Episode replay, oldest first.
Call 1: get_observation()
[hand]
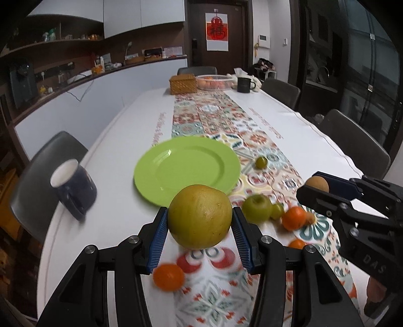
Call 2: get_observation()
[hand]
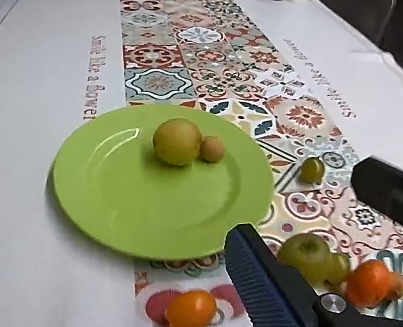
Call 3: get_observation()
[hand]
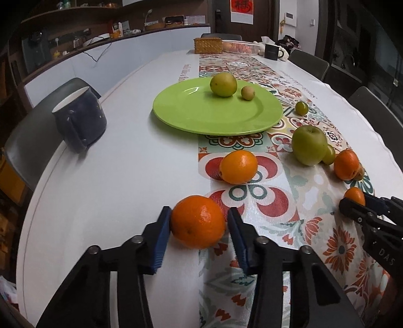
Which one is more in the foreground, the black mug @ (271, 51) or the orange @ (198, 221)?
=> the orange
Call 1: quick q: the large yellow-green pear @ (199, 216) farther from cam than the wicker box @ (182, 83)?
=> no
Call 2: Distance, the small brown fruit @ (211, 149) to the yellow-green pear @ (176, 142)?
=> 43mm
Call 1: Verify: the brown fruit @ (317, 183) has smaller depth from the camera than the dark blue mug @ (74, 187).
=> yes
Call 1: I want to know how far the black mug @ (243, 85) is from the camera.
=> 808mm
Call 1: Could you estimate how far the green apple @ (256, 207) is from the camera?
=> 205mm
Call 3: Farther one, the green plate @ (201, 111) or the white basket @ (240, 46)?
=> the white basket
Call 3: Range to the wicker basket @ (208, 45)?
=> 644mm
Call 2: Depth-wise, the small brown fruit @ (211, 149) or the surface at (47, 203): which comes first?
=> the surface at (47, 203)
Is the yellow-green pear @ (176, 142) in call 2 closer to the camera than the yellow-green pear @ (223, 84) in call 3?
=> no
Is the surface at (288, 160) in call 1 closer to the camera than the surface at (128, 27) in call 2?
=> yes
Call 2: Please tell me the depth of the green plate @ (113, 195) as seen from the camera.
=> 351mm
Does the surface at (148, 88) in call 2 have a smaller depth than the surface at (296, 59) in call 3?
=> yes
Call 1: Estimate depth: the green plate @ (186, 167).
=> 332mm
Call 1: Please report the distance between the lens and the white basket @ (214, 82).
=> 843mm
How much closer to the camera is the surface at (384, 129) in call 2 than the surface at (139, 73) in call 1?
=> 1008mm
